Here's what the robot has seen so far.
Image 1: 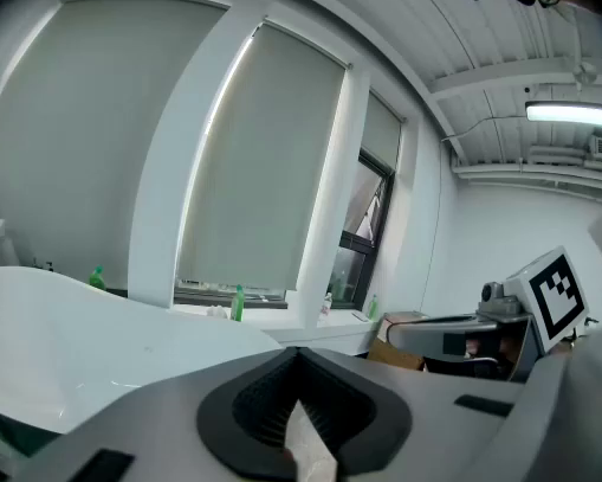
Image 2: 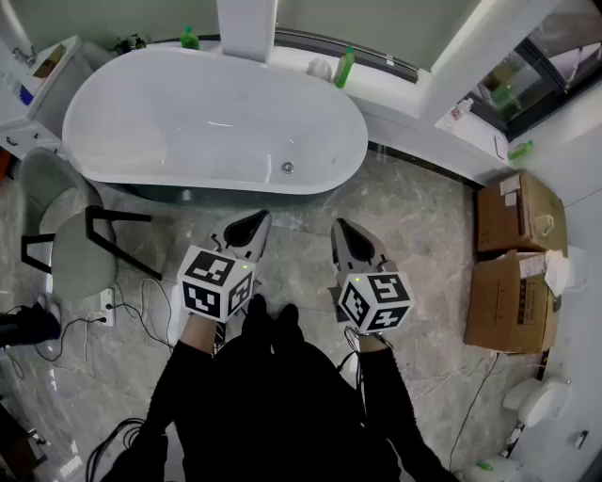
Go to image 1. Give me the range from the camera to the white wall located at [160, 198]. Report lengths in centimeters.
roughly 64.6 cm
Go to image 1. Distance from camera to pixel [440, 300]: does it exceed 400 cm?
no
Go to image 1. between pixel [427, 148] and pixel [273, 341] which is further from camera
pixel [427, 148]
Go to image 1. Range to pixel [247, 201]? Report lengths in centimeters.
roughly 99.8 cm
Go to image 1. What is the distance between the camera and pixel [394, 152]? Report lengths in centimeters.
roughly 162.3 cm
